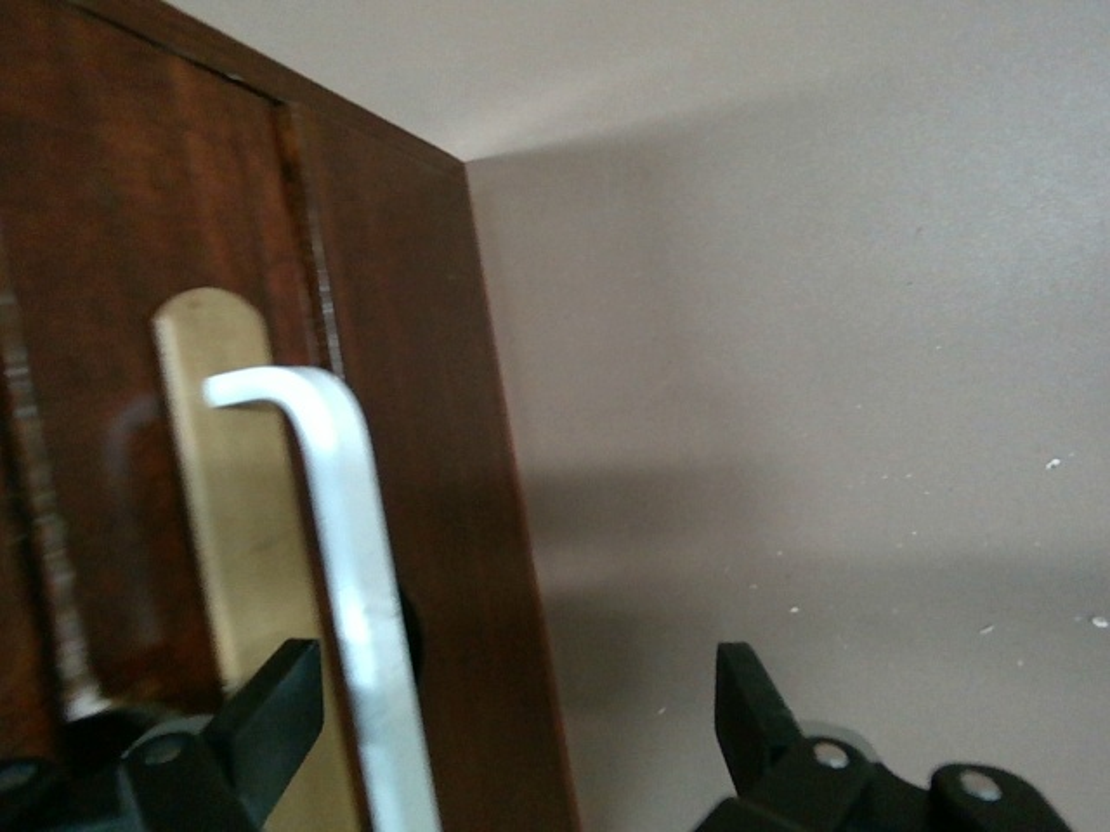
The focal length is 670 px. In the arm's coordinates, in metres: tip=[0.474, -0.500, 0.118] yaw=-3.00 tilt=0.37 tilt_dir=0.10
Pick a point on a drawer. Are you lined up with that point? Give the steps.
Drawer: at (158, 347)
Where the gripper would land: (646, 549)
Error right in the image ~ -0.063 m
Error up in the image ~ 0.081 m
Image right, in the arm's axes = (cos(yaw), sin(yaw)) = (cos(-3.00), sin(-3.00)) = (-0.990, -0.141)
Image up, in the arm's axes = (-sin(yaw), cos(yaw)) = (0.141, -0.990)
Move = error right * image right + error up * image up = -0.063 * (-0.990, -0.141) + 0.081 * (0.141, -0.990) = (0.074, -0.071) m
Goal = tip + move = (0.474, -0.500) + (0.074, -0.071) = (0.548, -0.571) m
Length of the move = sqrt(0.074**2 + (-0.071)**2) = 0.103 m
Lined up (within 0.02 m)? 0.103 >= 0.02, so no
